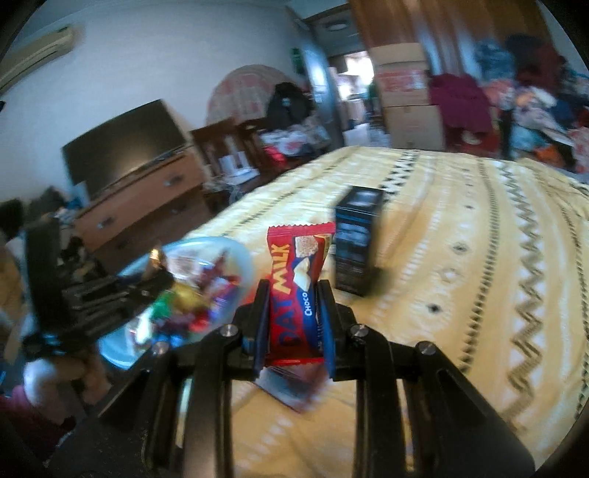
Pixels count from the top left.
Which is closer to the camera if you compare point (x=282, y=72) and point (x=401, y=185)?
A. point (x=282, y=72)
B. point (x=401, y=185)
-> B. point (x=401, y=185)
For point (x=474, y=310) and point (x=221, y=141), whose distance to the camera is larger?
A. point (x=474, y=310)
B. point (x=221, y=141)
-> B. point (x=221, y=141)
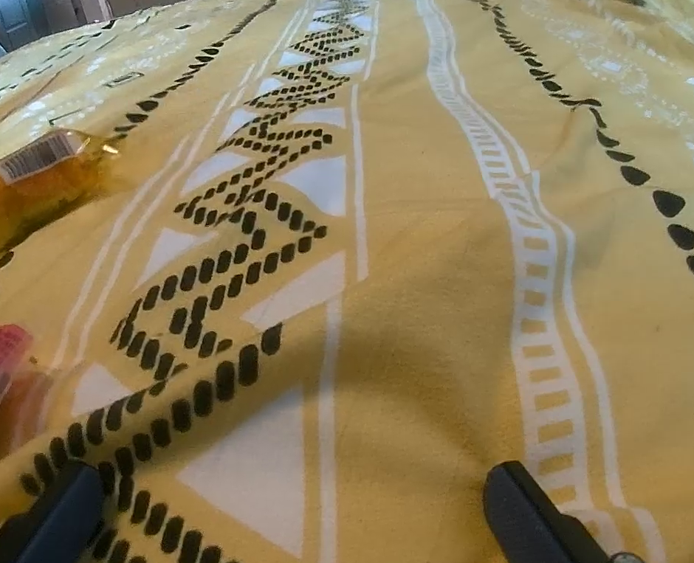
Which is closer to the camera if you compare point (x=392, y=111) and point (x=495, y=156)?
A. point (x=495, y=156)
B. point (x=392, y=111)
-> A. point (x=495, y=156)
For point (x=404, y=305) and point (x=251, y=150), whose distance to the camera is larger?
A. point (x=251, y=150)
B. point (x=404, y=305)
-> A. point (x=251, y=150)
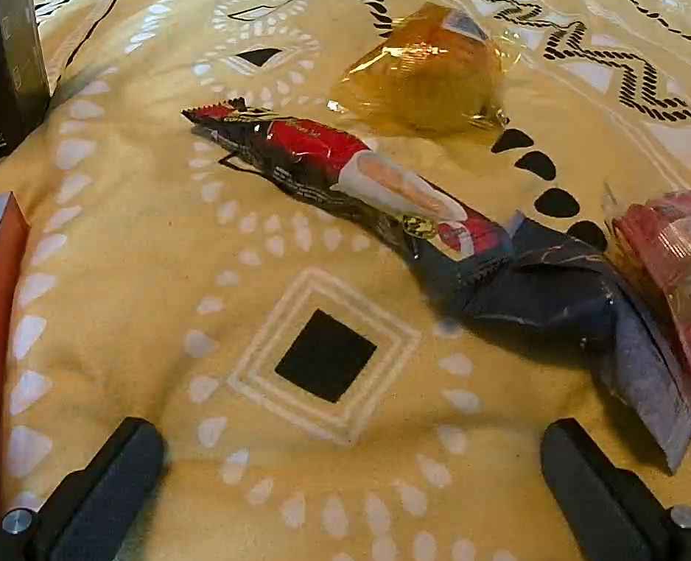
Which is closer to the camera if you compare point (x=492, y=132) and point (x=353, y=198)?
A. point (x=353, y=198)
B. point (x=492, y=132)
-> A. point (x=353, y=198)
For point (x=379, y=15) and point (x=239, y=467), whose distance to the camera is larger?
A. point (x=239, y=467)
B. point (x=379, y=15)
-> B. point (x=379, y=15)
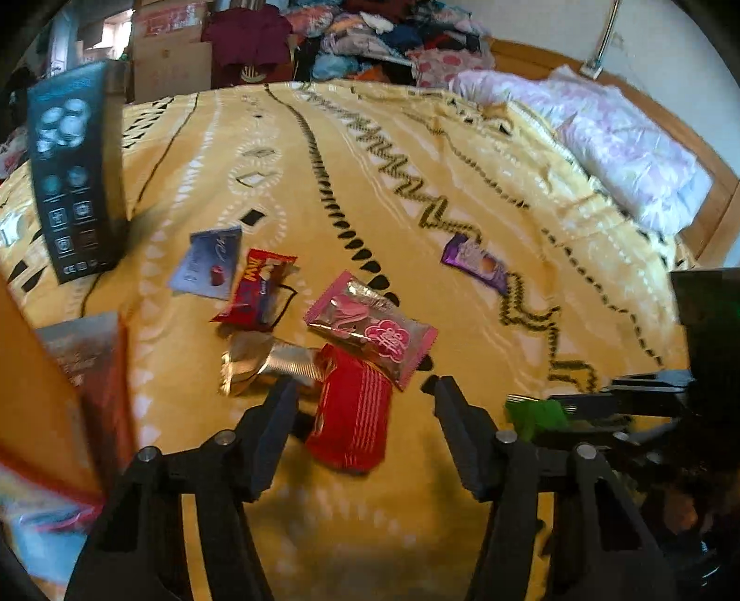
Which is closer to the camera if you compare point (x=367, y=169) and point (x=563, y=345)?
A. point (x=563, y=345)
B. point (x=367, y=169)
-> A. point (x=563, y=345)
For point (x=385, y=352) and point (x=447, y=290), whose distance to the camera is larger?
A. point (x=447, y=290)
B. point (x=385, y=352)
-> A. point (x=447, y=290)
